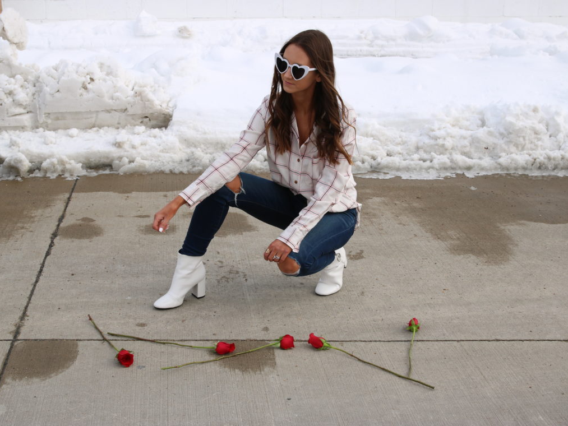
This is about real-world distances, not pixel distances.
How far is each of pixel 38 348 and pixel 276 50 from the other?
5.66 metres

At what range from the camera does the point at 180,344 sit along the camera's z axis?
2.55 m

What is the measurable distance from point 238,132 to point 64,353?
114 inches

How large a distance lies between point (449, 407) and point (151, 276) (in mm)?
1539

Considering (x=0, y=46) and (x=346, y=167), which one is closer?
(x=346, y=167)

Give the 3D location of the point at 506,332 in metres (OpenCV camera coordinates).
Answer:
(0.91, 0.49, 2.72)

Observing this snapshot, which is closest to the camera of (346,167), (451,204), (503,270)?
(346,167)

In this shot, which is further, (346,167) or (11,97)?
(11,97)

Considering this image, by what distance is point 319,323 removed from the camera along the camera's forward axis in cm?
276

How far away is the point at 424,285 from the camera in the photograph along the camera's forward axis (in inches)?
123

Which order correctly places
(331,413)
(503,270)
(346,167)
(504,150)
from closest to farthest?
1. (331,413)
2. (346,167)
3. (503,270)
4. (504,150)

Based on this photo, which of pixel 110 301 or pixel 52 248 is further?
pixel 52 248

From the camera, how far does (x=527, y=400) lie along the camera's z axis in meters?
2.29

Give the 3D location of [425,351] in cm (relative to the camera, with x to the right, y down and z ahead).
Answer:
(55, 54, 258)

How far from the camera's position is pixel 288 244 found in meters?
2.54

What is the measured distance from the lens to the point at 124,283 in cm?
306

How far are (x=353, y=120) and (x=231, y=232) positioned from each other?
1259 mm

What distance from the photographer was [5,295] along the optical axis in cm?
290

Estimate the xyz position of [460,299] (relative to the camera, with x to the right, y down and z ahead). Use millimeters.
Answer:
(793, 390, 2991)

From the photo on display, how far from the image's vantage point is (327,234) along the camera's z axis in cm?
275

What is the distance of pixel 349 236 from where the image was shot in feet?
9.46

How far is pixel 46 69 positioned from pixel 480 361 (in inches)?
164

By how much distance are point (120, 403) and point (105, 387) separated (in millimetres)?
116
